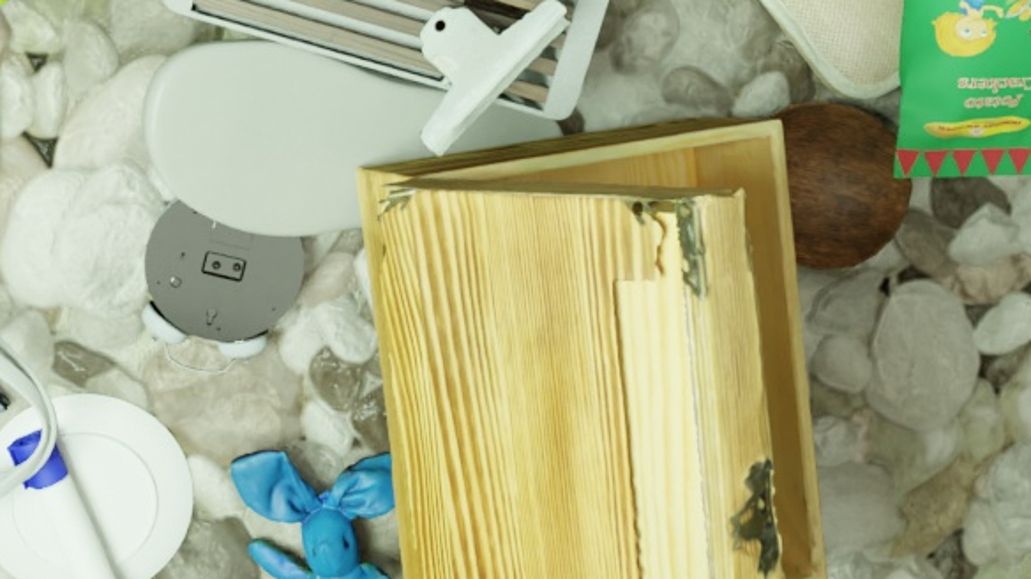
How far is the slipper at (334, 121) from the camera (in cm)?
95.5
